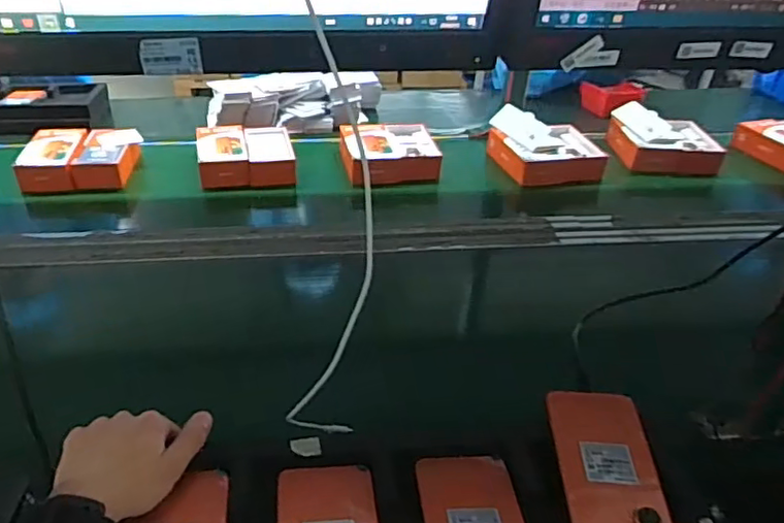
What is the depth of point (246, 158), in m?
1.268
